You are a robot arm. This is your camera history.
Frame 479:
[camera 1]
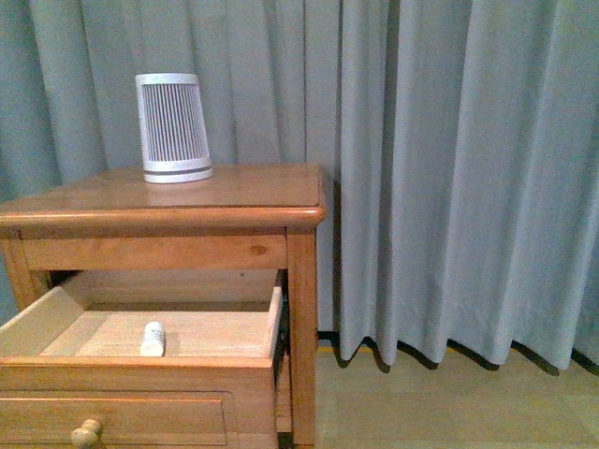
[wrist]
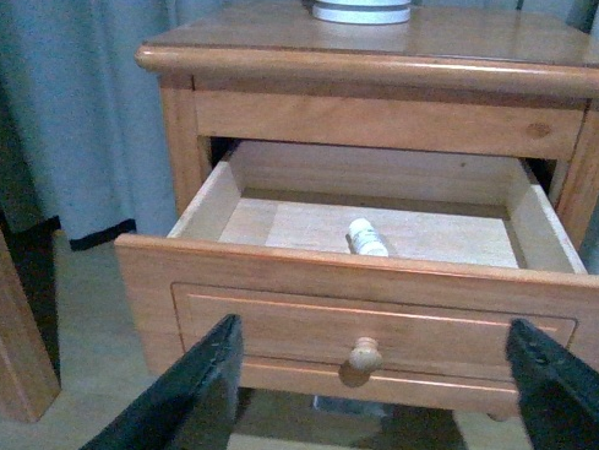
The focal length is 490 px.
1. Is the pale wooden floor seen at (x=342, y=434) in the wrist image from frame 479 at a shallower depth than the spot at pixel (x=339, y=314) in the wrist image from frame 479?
no
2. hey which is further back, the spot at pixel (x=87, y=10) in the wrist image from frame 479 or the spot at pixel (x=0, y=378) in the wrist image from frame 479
the spot at pixel (x=87, y=10) in the wrist image from frame 479
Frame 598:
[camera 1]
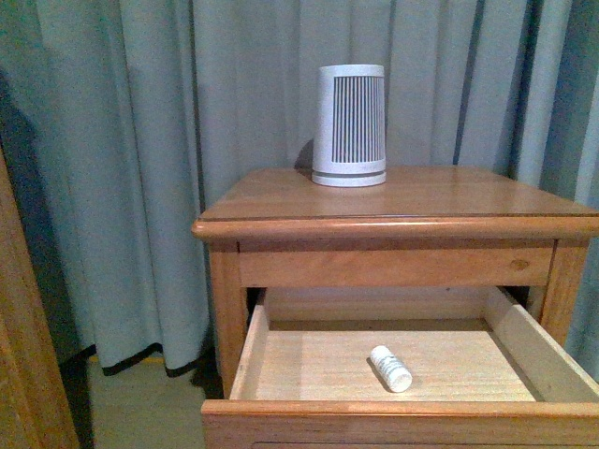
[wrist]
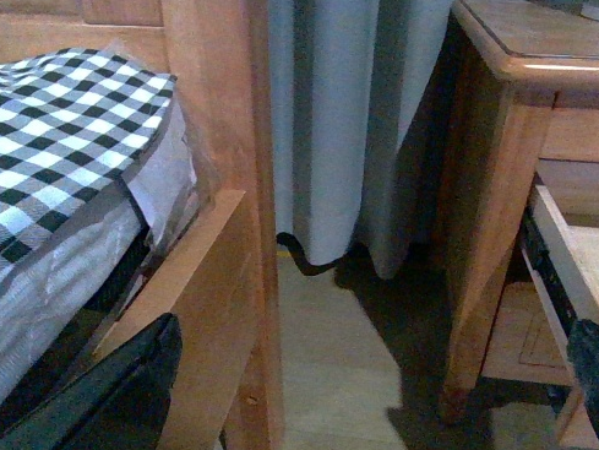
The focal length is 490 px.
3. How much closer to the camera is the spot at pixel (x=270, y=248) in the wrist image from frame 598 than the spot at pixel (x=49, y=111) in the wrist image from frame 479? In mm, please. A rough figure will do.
403 millimeters
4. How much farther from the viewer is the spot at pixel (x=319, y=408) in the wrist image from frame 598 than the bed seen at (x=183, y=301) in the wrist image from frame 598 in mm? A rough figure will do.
403 millimeters
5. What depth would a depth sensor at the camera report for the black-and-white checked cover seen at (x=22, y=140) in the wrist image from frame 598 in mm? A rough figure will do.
257 millimeters
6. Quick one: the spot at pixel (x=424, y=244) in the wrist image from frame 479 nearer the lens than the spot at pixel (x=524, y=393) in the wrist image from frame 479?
no
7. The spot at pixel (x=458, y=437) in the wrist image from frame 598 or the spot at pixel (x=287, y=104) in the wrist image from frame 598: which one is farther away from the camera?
the spot at pixel (x=287, y=104) in the wrist image from frame 598
